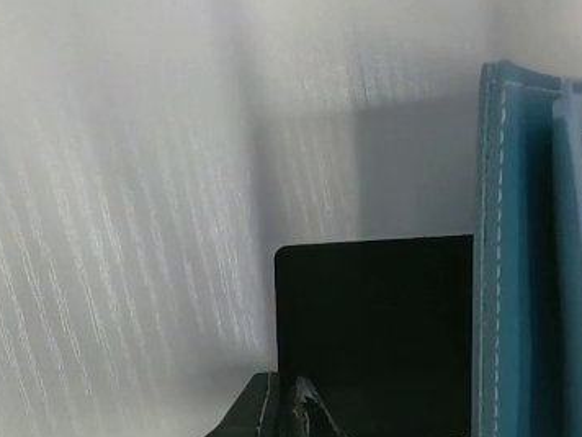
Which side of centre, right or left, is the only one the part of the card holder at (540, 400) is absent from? Left
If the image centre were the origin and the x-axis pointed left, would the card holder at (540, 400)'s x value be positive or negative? Negative
